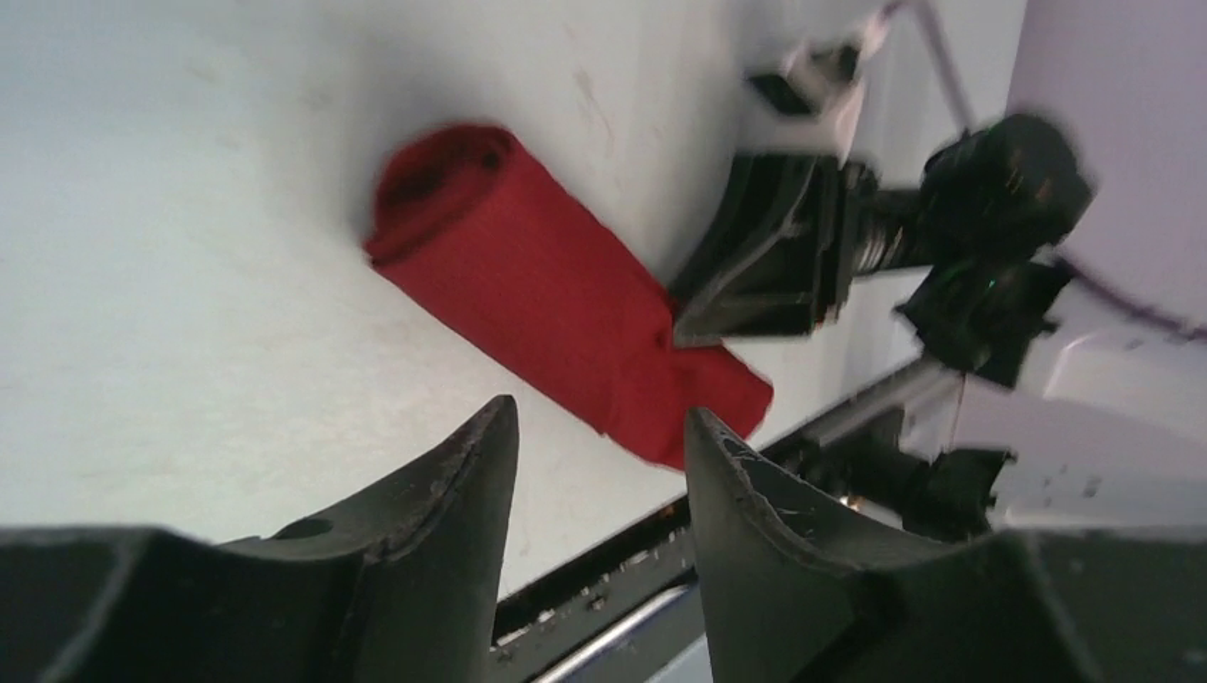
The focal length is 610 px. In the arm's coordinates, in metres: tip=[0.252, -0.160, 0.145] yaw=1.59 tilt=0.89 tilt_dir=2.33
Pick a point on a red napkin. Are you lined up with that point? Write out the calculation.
Red napkin: at (488, 242)
Where the gripper would land if it went straight down: (369, 306)
Gap right in the picture ~ 0.038 m
Gap up in the picture ~ 0.026 m
Picture right, in the arm's axes = (cos(yaw), sin(yaw)) = (cos(1.59), sin(1.59)) = (-0.019, 1.000)
Picture up, in the arm's axes = (-sin(yaw), cos(yaw)) = (-1.000, -0.019)
Move = gap right * picture right + gap up * picture up = 0.038 * (-0.019, 1.000) + 0.026 * (-1.000, -0.019) = (-0.027, 0.038) m
New position = tip + move = (0.252, -0.160) + (-0.027, 0.038) = (0.225, -0.122) m
Distance to move = sqrt((-0.027)**2 + 0.038**2) = 0.047 m
Lined up (within 0.02 m)? 0.047 >= 0.02, so no
